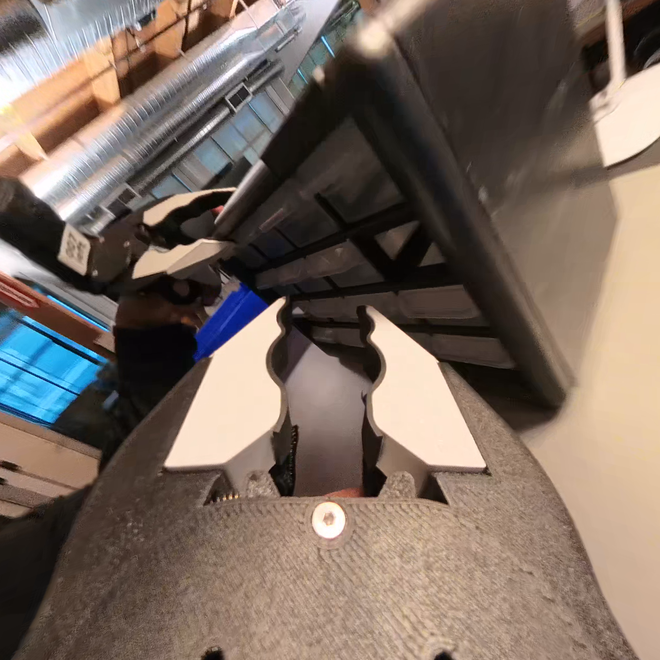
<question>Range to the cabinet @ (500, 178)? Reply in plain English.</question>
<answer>It's 113 millimeters away.</answer>
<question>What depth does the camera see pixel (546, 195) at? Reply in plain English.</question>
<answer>I'd estimate 137 millimeters.</answer>
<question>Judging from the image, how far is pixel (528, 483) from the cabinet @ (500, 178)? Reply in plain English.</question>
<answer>About 111 millimeters apart.</answer>
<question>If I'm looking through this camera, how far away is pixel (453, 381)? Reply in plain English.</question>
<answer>Around 87 millimeters.</answer>
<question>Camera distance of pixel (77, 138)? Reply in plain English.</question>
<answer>Its depth is about 3567 millimeters.</answer>
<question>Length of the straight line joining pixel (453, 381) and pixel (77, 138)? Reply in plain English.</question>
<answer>Best guess: 5391 millimeters.</answer>
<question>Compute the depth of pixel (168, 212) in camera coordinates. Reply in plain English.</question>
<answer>268 millimeters.</answer>
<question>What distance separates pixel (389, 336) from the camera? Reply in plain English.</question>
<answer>That's 108 millimeters.</answer>
